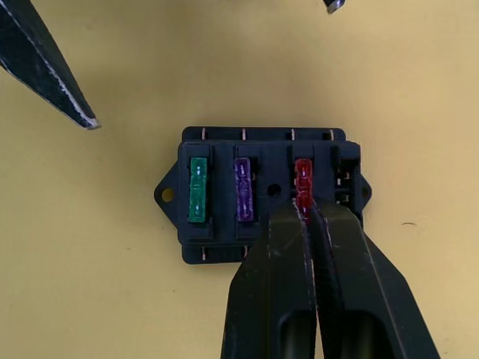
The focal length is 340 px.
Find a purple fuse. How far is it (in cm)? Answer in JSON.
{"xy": [245, 211], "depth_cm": 11.1}
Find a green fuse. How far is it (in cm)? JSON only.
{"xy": [199, 165], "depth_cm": 11.3}
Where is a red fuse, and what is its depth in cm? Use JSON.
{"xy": [303, 165], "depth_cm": 11.2}
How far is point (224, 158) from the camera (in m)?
0.117
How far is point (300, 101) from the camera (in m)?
0.143
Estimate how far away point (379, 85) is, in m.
0.148
